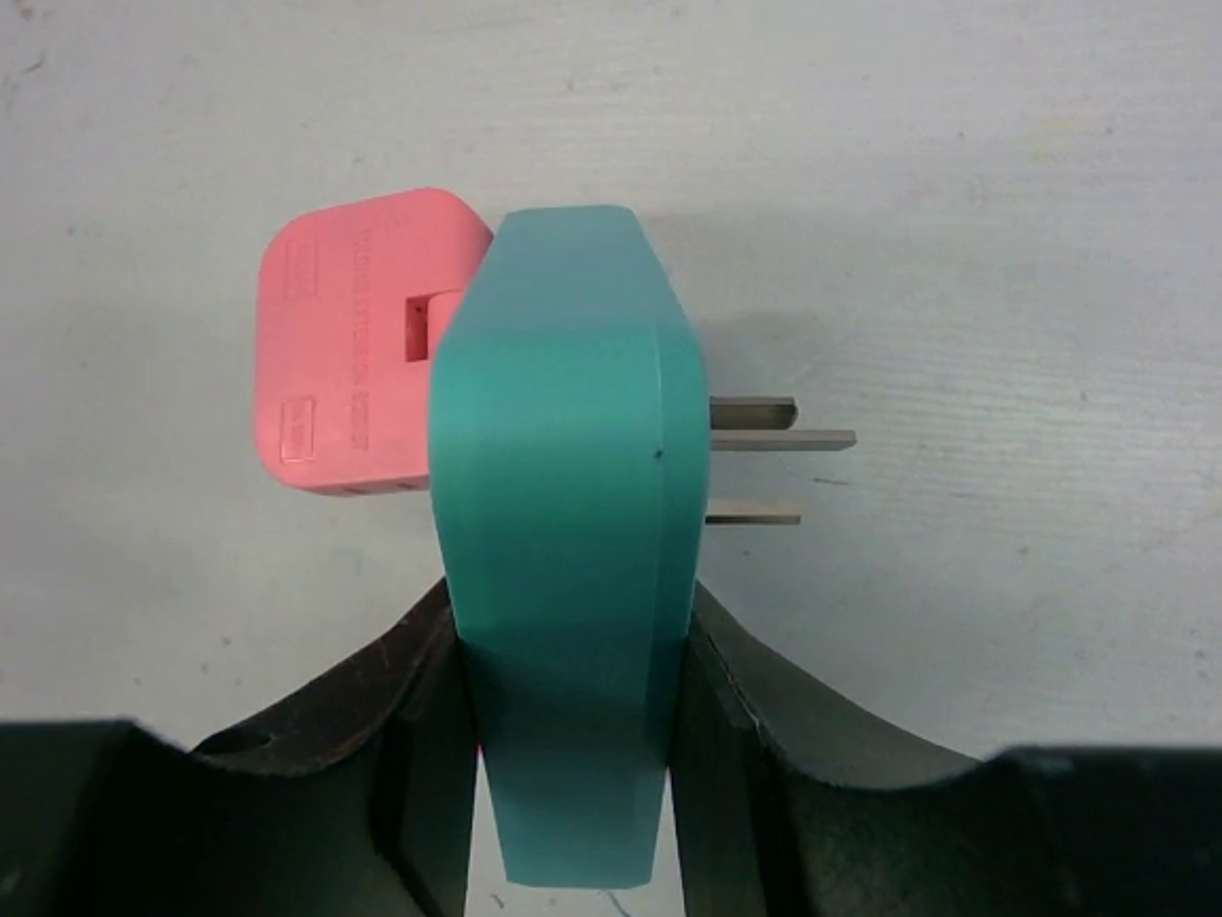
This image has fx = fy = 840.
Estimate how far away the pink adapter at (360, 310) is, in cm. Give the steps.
Actual size ~ 6.7 cm
Opposite edges: (313, 490), (391, 195)
Apparent size = sqrt((391 - 313)**2 + (490 - 195)**2) = 305 px
Distance = focal length * actual size / apparent size = 840 * 6.7 / 305 = 18.5 cm
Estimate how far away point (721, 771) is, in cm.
8.5
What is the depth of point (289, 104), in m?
0.323
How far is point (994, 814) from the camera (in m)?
0.036
